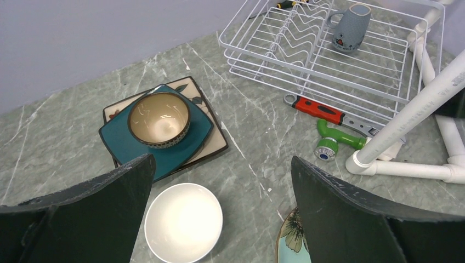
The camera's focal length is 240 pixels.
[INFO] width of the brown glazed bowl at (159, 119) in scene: 4.3 inches
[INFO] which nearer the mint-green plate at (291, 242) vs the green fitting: the mint-green plate
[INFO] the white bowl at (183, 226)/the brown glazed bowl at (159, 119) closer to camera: the white bowl
